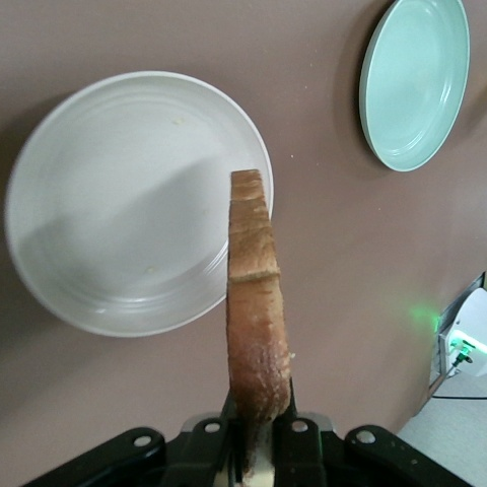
- Checking: how far is the bread slice from my camera right now? Spell it out.
- four inches
- i need the depth for the blue plate
Spell it out.
- eighteen inches
